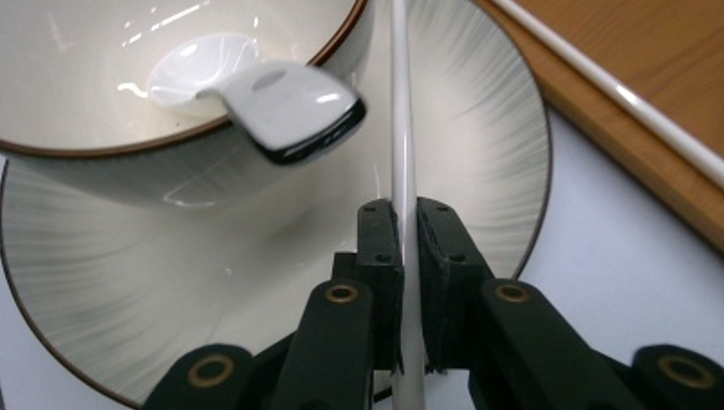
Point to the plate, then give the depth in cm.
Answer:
[482,136], 14.4 cm

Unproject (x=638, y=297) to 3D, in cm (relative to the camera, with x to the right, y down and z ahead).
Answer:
(9.2, 3.1, 13.0)

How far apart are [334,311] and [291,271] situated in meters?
0.071

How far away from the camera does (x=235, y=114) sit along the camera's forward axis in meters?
0.064

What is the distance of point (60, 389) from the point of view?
129mm

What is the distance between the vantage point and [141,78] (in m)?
0.135

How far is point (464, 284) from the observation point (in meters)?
0.075

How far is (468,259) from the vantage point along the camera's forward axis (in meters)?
0.076

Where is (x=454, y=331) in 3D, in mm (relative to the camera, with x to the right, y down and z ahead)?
(18, 25, 76)

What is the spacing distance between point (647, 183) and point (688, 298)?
0.041 m

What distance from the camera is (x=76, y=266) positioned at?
12.8 centimetres

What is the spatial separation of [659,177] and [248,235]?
0.478ft

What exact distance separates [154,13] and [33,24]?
0.117 ft

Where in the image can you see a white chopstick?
(399, 156)

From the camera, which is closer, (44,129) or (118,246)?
(44,129)

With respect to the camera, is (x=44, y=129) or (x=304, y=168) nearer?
(x=44, y=129)

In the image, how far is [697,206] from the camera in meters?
0.130

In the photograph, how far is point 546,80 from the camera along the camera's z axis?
0.156 m

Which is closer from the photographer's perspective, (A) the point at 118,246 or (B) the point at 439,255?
(B) the point at 439,255
